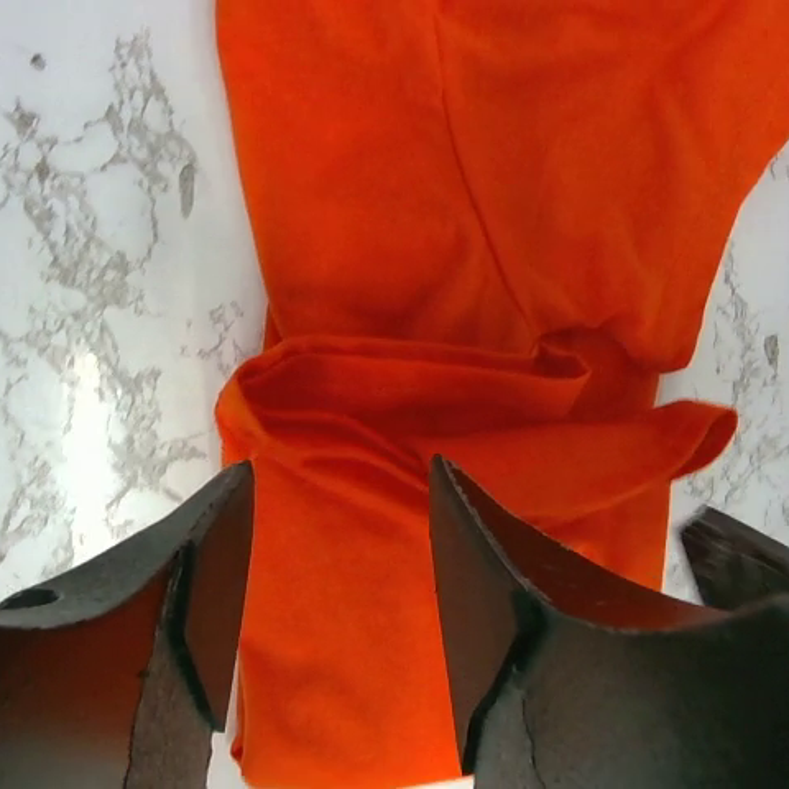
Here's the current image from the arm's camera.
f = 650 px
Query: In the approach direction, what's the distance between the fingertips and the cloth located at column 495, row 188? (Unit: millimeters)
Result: 119mm.
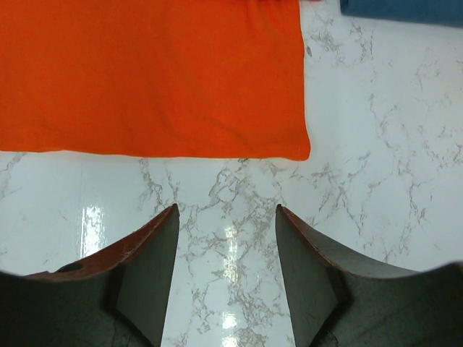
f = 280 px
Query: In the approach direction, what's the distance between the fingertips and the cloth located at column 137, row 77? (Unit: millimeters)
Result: 183mm.
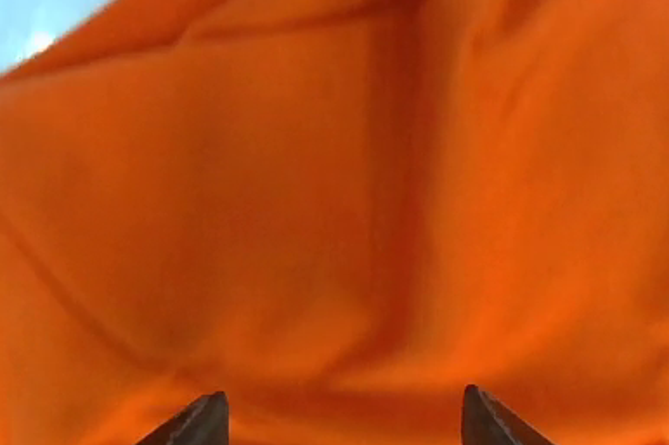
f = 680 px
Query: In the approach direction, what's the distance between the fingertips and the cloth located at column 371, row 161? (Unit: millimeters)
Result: 50mm.
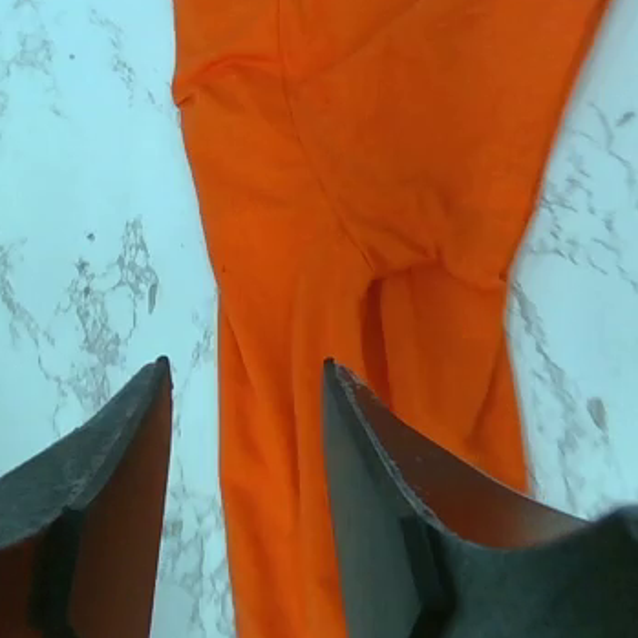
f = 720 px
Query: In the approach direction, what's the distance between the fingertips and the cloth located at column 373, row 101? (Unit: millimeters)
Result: 244mm.
